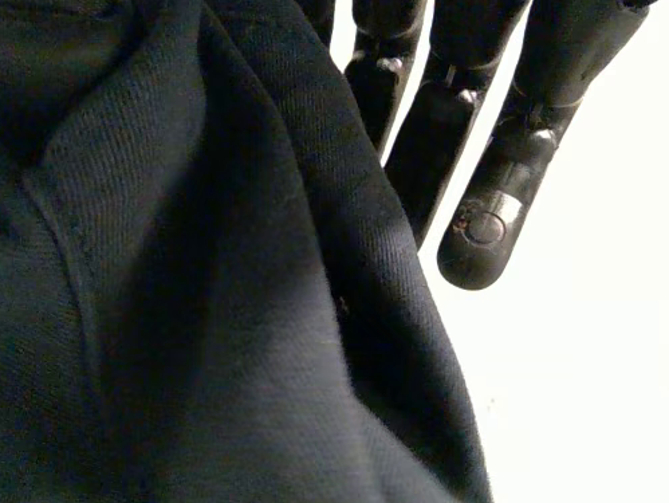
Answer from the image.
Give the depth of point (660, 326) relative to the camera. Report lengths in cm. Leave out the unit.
53.8

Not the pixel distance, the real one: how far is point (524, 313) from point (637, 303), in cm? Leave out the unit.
11.5

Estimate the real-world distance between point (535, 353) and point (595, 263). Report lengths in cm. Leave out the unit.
12.0

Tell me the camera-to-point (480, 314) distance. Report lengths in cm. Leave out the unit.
53.9

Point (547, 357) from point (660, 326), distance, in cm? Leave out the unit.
11.8

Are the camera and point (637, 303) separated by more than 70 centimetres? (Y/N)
N.

